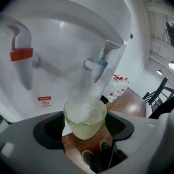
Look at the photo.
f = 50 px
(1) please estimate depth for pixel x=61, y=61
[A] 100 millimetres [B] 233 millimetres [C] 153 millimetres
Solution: [A]
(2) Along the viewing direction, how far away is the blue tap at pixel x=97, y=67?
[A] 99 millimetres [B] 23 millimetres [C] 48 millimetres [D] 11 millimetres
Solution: [A]
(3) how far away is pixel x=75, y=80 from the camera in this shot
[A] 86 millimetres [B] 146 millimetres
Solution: [B]
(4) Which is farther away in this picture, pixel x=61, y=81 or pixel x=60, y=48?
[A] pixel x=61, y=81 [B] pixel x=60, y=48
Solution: [A]
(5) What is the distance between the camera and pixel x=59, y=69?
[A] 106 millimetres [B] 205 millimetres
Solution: [A]
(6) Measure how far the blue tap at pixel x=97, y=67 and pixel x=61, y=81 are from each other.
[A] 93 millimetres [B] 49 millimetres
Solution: [A]
